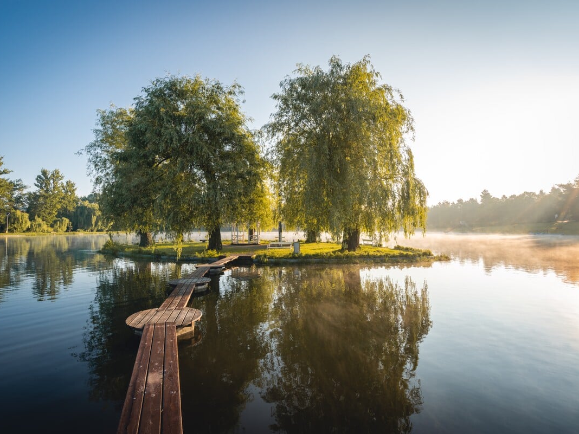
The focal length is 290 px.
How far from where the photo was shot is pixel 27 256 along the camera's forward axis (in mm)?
25438

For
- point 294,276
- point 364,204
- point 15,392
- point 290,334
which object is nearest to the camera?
point 15,392

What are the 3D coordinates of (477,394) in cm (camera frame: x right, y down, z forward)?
(323, 304, 516)

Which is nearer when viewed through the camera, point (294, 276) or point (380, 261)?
point (294, 276)

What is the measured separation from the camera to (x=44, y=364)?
6055 mm

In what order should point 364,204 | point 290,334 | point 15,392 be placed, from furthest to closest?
point 364,204
point 290,334
point 15,392

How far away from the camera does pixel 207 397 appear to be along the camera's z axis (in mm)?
4856

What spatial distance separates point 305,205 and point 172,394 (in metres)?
16.6

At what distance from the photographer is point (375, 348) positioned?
6720 millimetres

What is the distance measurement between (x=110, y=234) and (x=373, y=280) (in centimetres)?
2523

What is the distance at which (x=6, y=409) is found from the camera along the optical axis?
4.49 m

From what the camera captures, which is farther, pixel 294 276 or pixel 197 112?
pixel 197 112

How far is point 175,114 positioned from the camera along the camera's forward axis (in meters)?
19.8

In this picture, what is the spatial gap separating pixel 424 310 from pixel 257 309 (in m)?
5.53

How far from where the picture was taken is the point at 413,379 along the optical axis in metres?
5.56

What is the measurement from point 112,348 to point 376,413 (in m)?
6.06

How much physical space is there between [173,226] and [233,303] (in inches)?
434

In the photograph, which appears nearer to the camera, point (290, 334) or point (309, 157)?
point (290, 334)

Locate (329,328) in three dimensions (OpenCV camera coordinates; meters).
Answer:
(1.09, 3.05, 8.03)

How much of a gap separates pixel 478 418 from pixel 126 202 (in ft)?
71.5

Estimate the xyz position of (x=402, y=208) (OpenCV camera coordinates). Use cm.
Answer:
(775, -61, 2046)

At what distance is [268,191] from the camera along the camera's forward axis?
25.1 m

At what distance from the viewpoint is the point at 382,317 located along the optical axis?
8969 mm
